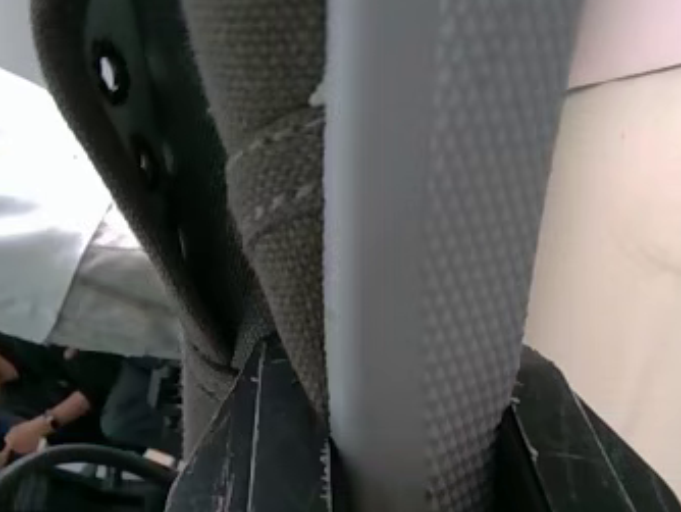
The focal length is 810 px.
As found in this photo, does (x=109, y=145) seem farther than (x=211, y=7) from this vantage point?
Yes

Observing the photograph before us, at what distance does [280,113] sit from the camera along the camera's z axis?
69 millimetres

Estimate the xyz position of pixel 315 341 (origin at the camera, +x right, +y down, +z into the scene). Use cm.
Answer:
(-0.2, 0.8, 7.1)

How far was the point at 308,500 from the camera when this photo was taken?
59 millimetres

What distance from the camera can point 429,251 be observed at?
2.43 inches

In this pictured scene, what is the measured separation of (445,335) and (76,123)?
55 millimetres

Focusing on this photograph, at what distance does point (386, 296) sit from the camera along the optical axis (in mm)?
61

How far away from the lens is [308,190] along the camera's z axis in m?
0.069

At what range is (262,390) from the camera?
0.073 meters

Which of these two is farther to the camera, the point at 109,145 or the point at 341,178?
the point at 109,145

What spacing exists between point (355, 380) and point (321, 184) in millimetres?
17

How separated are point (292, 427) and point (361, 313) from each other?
0.013 m

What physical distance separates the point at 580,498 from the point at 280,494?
0.023 metres

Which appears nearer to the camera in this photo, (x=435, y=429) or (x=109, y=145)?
(x=435, y=429)

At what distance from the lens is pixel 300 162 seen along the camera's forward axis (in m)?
0.069

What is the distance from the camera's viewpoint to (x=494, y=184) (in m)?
0.066

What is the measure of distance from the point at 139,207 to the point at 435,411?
0.168ft

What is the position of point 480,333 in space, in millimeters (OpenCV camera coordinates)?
(11, 6, 63)

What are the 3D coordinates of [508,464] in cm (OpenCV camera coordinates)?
(1.4, 1.8, 6.7)

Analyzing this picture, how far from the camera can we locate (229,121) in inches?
2.79

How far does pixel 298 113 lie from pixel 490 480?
36mm
